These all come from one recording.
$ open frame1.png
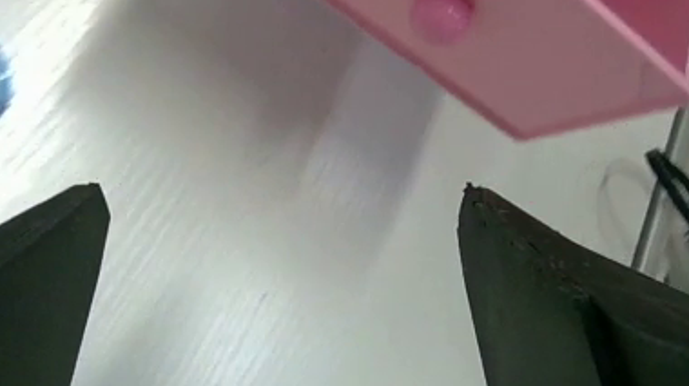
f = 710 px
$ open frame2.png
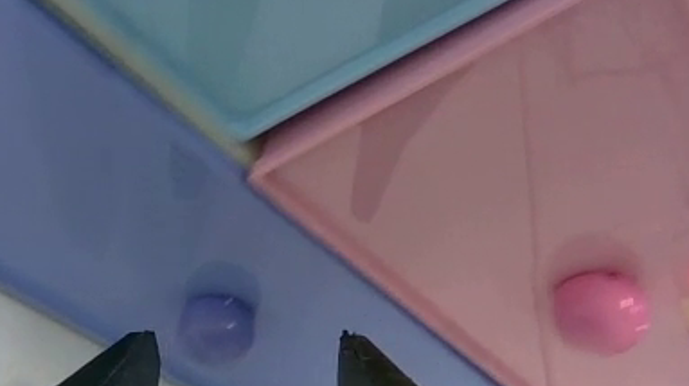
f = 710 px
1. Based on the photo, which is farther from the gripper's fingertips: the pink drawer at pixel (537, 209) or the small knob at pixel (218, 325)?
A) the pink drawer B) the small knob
A) the pink drawer
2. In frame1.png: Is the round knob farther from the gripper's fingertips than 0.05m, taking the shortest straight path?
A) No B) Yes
B) Yes
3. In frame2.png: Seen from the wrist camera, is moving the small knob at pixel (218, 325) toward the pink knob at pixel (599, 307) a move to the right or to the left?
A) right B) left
A) right
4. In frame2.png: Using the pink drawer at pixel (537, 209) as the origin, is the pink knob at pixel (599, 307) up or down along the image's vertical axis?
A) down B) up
A) down
